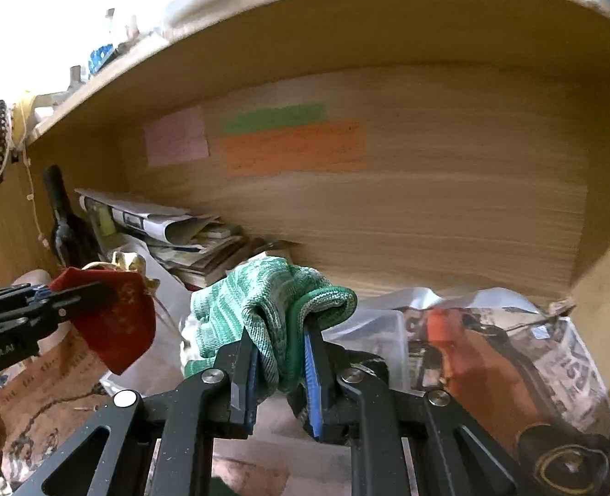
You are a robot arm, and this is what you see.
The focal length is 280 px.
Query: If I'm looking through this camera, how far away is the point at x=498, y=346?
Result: 29.5 cm
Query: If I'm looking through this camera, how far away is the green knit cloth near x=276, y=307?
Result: 10.5 cm
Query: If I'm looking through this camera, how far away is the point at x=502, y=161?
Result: 26.5 cm
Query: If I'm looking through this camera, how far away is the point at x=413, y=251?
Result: 35.5 cm
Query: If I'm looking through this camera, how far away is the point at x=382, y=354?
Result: 31.1 cm
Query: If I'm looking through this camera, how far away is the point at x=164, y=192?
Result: 46.6 cm
